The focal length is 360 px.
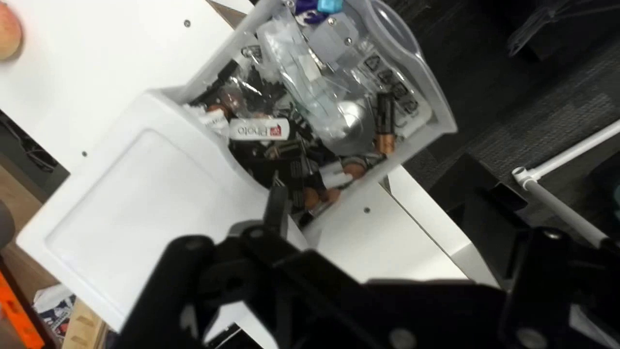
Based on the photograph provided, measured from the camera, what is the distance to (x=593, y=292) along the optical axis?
113 mm

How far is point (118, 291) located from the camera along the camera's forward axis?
307 millimetres

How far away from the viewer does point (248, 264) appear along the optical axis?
109 millimetres

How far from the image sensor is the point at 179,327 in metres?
0.078

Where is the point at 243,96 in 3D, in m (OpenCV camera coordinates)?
(-0.055, -0.064, 0.286)

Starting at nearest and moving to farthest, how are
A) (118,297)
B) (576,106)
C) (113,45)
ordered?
(118,297), (113,45), (576,106)

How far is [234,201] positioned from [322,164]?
7.5 cm

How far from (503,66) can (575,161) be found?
392 mm

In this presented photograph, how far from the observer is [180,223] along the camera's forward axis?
276mm

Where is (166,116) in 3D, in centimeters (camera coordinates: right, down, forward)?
(-10.0, -4.2, 24.6)

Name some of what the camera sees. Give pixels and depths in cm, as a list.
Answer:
- small white stick [258, 129]: 28.0 cm

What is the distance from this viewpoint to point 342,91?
10.61 inches

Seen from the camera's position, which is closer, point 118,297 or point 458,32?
point 118,297

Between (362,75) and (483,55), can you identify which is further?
(483,55)

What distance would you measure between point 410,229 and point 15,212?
646mm

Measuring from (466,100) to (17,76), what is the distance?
43.36 inches

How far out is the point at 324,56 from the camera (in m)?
0.267

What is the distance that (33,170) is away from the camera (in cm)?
61.1
